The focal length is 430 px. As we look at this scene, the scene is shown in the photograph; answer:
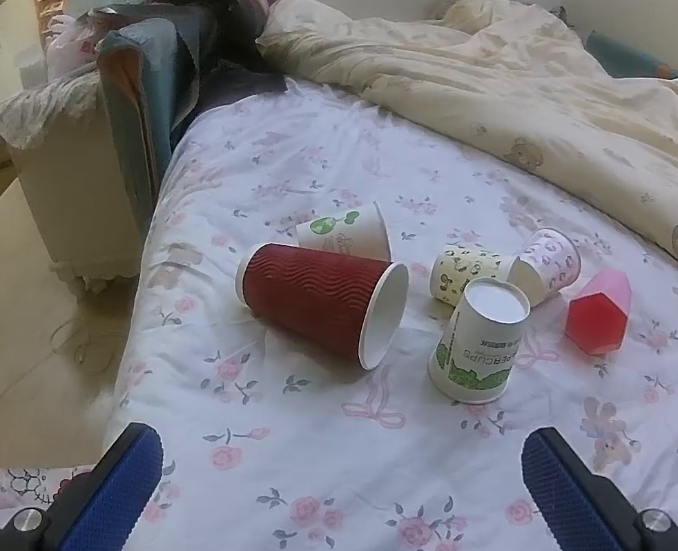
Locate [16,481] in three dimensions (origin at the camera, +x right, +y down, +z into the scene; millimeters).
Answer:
(-514, 313, 468)

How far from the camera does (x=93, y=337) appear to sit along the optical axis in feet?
3.00

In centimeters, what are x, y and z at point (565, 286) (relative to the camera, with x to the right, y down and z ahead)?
(23.4, 0.8, 39.8)

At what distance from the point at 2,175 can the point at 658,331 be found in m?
1.24

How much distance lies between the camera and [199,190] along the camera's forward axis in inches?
19.48

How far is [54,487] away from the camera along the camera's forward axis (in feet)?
1.57

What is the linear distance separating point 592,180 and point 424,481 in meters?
0.50

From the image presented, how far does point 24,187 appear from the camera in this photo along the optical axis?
74.5cm

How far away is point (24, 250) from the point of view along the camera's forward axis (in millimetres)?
1159

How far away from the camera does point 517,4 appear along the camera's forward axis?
122.2cm

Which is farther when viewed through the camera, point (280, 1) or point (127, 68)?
point (280, 1)

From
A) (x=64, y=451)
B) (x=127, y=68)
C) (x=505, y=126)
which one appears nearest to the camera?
(x=127, y=68)

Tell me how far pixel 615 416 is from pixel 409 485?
0.658 feet

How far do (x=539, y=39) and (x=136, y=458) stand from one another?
1.46 meters

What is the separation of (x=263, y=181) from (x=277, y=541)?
43.2 centimetres

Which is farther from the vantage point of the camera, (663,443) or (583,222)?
(583,222)

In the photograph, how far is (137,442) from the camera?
0.304 feet

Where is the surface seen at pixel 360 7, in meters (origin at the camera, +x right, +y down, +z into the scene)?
(0.080, -1.043, 1.419)

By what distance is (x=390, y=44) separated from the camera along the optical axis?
87.9 centimetres

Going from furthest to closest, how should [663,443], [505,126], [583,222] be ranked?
[505,126] → [583,222] → [663,443]

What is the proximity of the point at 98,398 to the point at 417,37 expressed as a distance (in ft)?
4.38

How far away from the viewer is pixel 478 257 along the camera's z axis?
364 mm

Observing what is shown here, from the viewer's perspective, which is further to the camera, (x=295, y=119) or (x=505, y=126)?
(x=295, y=119)
